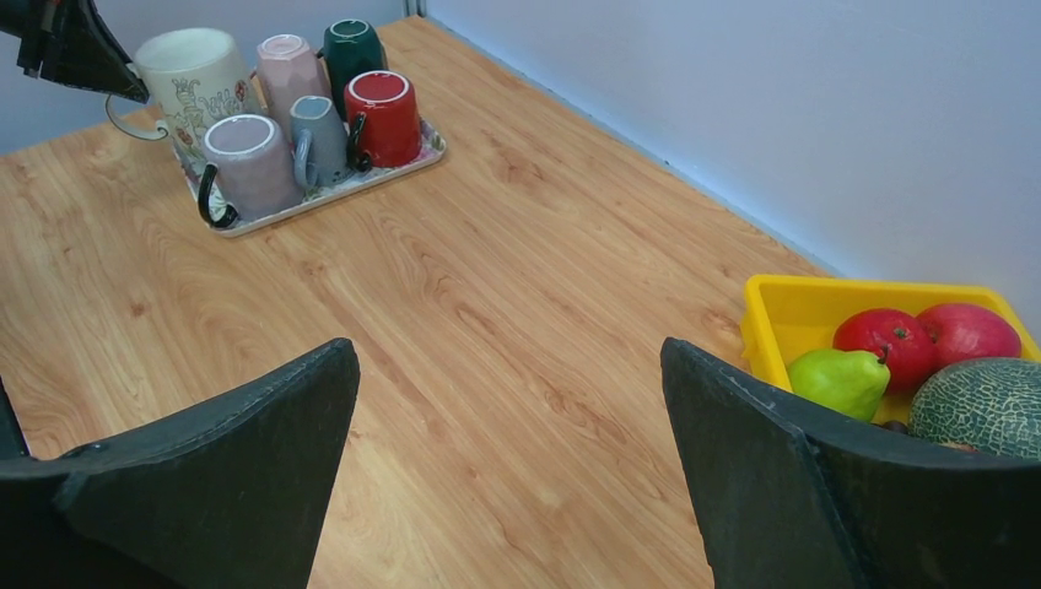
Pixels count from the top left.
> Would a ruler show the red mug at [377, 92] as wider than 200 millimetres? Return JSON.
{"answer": false}
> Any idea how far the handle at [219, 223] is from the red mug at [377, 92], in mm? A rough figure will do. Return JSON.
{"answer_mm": 231}
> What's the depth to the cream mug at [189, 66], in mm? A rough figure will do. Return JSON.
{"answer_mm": 538}
